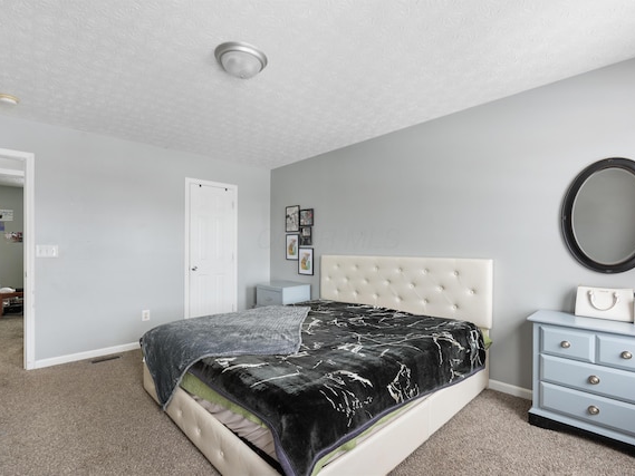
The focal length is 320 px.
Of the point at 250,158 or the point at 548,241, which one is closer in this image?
the point at 548,241

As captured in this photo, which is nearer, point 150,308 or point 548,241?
point 548,241

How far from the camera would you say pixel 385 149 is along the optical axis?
3.48 metres

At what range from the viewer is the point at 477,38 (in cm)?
186

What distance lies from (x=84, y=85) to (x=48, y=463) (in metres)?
2.48

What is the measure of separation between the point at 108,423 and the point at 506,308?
3.05 metres

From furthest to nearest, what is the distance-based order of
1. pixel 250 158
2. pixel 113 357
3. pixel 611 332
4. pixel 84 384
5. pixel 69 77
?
1. pixel 250 158
2. pixel 113 357
3. pixel 84 384
4. pixel 69 77
5. pixel 611 332

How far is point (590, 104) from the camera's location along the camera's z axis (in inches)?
87.9

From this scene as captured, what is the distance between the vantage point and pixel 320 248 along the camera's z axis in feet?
13.8

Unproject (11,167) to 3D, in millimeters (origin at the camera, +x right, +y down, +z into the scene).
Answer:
(-4219, -972, 4612)

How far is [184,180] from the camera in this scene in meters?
4.18

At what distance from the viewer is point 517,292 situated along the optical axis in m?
2.55

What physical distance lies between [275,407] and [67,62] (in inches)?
98.8

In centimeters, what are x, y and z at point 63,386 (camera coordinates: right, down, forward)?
(-215, 126, 282)

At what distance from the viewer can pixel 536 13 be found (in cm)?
166

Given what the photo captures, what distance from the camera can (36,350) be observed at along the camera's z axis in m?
3.25

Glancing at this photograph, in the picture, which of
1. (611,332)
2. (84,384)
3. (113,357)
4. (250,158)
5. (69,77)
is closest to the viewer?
(611,332)

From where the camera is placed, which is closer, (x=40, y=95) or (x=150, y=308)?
(x=40, y=95)

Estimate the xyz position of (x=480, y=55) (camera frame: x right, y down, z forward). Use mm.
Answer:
(1040, -1166, 2022)

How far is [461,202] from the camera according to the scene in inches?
114

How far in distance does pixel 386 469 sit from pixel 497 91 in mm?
2723

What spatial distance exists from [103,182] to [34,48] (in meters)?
1.81

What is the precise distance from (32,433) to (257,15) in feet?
9.45
